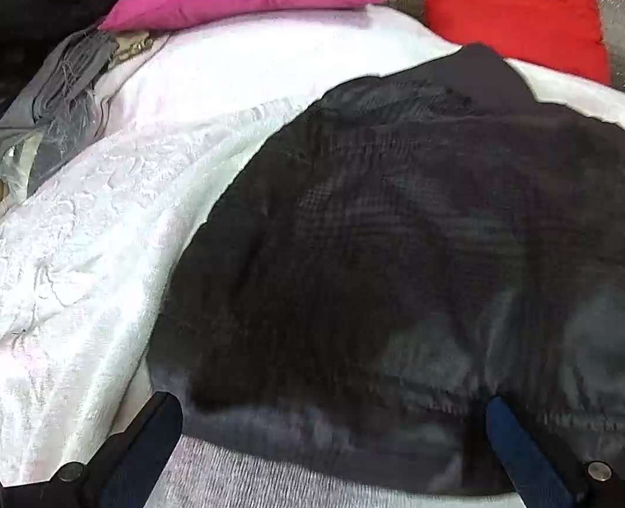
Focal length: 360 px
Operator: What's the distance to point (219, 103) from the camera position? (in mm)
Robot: Looks like 505 millimeters.
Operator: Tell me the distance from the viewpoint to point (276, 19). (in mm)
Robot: About 467 millimeters.
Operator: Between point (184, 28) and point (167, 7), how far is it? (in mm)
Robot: 52 millimeters or so.
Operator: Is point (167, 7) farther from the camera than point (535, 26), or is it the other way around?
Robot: Point (535, 26).
